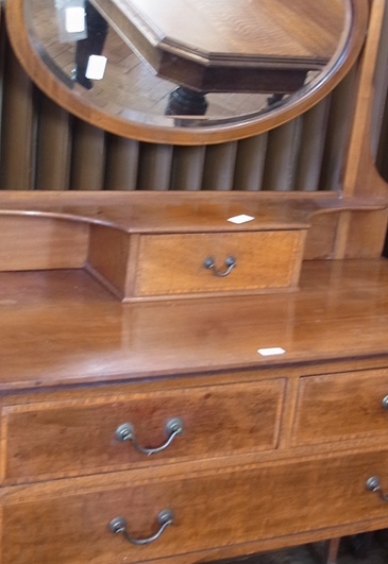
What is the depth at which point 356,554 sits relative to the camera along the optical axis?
2.47m

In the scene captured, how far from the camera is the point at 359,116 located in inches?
84.0

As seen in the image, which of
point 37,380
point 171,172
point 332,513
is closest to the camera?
point 37,380

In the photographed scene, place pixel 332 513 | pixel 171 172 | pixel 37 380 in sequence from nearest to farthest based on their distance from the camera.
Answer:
pixel 37 380
pixel 332 513
pixel 171 172

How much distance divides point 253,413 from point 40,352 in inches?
14.3

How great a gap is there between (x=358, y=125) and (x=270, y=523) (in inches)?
34.5

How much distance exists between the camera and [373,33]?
81.3 inches

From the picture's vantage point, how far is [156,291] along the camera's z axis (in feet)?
5.95

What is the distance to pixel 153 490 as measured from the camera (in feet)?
5.27

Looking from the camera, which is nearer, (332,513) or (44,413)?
(44,413)

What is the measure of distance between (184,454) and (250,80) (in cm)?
78

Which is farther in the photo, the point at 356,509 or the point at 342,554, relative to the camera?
the point at 342,554

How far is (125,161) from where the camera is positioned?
2.04 meters

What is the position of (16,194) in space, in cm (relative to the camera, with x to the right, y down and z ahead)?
(-32, -16, 187)

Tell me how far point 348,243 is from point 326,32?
0.46 m

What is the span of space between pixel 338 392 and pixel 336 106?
0.76m

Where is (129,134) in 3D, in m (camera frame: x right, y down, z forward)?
(-0.12, -0.28, 1.95)

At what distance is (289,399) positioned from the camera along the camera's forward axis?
1.67m

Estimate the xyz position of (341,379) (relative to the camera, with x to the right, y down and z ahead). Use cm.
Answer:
(25, 17, 170)

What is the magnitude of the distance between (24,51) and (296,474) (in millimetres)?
873

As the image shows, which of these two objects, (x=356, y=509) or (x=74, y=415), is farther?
(x=356, y=509)

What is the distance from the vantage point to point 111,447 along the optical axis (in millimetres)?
1549

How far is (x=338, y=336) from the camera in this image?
173cm
